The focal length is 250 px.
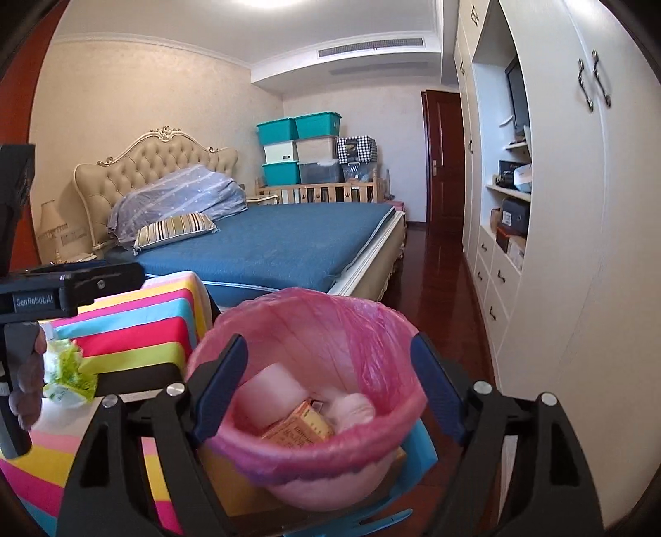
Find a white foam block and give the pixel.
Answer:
[269, 393]

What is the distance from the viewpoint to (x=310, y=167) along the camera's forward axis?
126.06 inches

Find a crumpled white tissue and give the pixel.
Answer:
[351,407]

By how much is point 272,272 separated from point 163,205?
4.697 ft

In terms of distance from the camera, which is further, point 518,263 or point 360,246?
point 360,246

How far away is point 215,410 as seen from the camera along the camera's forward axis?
0.249ft

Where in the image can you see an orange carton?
[300,426]

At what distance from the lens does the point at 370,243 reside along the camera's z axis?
1.347 metres

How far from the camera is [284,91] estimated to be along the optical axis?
11.636 ft

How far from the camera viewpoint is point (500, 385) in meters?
0.803

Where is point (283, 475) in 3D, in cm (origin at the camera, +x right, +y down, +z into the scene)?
(-3.2, 13.7, 12.9)

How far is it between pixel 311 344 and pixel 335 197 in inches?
120.49

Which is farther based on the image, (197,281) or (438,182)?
(438,182)

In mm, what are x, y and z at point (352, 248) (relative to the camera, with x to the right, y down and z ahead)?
(92, -102, 1088)

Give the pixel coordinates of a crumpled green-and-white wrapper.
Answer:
[68, 372]

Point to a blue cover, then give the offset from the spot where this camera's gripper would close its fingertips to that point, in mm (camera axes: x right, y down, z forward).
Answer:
[289,243], offset (-182, -162, 986)

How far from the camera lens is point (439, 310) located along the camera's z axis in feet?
5.524

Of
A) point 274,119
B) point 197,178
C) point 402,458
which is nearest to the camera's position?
point 402,458

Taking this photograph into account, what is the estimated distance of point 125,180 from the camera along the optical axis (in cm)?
158.7

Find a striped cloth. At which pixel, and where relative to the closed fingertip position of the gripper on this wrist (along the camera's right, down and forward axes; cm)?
(136,331), offset (-29.7, 5.4, 16.9)

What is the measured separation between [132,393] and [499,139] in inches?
84.04

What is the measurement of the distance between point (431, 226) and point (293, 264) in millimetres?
3164

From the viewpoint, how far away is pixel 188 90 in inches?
80.24
